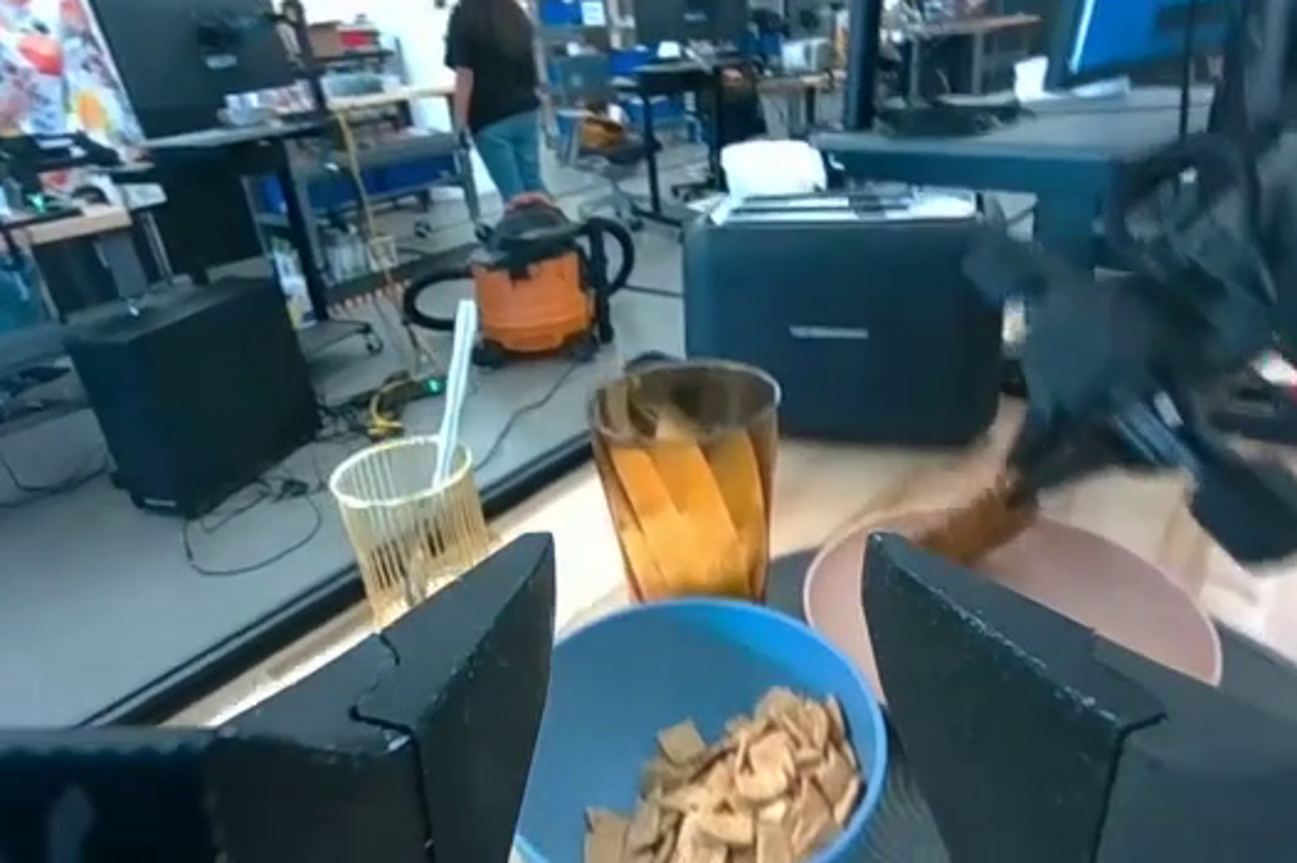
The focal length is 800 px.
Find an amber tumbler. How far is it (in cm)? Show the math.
Position in the image: (684, 417)
Opposite edges: (684, 363), (684, 595)
Span in pixels = 595 - 363 = 232 px
True span ≈ 11.5 cm
Distance = focal length * true span / span in pixels = 800 * 11.5 / 232 = 39.7 cm
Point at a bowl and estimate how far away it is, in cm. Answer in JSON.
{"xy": [676, 662], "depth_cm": 37.3}
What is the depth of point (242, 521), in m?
2.386
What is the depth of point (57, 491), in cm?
266.2
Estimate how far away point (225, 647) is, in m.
0.464
